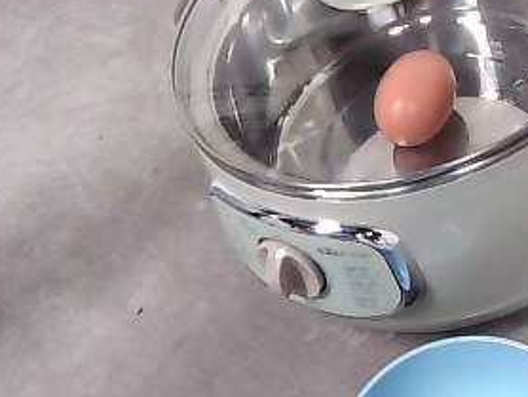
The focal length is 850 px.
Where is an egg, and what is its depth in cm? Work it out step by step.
Pixel: (413, 103)
Edges: (414, 52), (414, 145)
Apparent span = 145 - 52 = 93 px
Real span ≈ 5.0 cm
Depth = focal length × real span / apparent span = 850 × 5.0 / 93 = 45.7 cm
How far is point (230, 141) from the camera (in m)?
0.45
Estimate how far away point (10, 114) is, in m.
0.71
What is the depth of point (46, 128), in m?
0.69
